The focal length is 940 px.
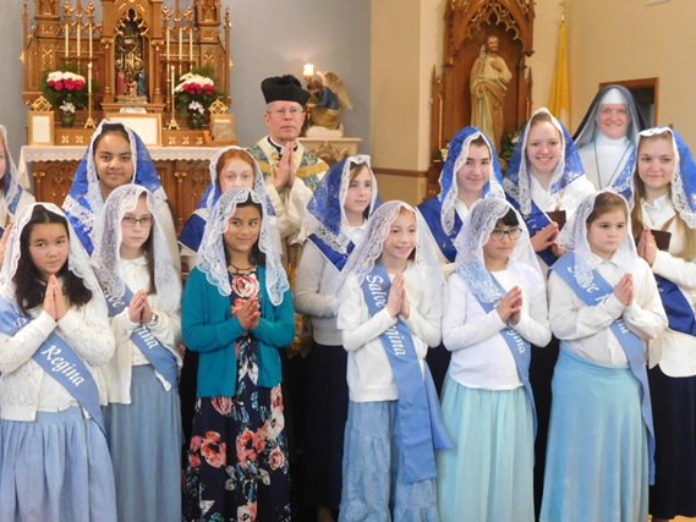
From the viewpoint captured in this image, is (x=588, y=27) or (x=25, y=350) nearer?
(x=25, y=350)

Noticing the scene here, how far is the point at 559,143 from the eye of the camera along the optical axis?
4129 millimetres

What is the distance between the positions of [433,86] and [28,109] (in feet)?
14.4

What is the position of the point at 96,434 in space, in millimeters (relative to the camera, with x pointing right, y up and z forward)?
(-882, -609, 3231)

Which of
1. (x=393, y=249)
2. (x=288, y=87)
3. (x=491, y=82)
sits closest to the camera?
(x=393, y=249)

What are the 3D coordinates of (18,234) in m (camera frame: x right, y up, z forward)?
(-1.13, 0.09, 3.14)

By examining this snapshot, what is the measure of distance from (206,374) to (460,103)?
7.01 m

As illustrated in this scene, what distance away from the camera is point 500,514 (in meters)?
3.64

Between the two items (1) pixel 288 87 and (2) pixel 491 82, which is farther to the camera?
(2) pixel 491 82

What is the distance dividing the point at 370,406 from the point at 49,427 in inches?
47.0

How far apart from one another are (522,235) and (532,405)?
66cm

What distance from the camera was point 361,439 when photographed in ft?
11.8

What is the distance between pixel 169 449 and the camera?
11.4ft

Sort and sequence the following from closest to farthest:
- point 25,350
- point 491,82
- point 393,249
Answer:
point 25,350, point 393,249, point 491,82

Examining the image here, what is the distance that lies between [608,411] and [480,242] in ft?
2.69

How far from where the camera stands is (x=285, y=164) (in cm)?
433

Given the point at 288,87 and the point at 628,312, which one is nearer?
the point at 628,312

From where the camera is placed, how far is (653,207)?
397 cm

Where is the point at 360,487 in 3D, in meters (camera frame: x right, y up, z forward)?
(0.05, -0.86, 3.60)

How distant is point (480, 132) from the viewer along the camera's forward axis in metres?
4.01

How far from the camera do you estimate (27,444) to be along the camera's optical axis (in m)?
3.13

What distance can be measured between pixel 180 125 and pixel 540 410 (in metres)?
6.61

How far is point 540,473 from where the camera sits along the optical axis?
13.0 feet
